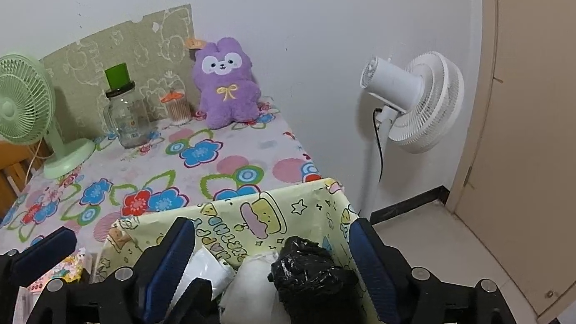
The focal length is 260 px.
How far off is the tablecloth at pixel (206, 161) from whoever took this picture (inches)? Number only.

17.3

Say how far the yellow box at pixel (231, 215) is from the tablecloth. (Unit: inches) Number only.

10.1

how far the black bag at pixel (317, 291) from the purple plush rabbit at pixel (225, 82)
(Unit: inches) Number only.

18.3

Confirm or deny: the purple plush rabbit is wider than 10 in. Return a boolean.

False

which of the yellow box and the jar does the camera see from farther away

jar

